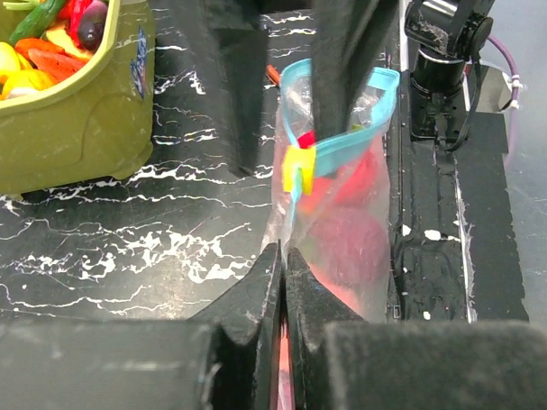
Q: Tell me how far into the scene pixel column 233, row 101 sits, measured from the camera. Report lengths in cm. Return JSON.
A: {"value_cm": 13.9}
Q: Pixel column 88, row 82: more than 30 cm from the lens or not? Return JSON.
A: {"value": true}
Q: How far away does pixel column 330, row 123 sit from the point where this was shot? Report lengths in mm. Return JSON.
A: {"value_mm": 128}
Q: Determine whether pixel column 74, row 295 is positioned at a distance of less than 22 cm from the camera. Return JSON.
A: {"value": false}
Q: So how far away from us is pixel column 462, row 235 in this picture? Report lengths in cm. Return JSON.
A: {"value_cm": 41.3}
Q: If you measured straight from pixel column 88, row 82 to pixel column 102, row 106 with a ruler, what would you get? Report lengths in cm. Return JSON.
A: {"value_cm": 4.2}
